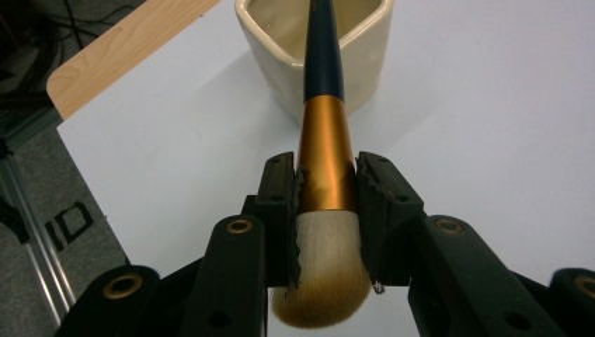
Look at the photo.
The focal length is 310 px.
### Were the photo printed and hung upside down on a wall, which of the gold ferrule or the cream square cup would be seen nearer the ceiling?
the gold ferrule

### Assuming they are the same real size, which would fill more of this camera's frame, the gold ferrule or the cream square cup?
the gold ferrule

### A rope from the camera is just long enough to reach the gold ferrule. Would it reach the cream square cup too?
no

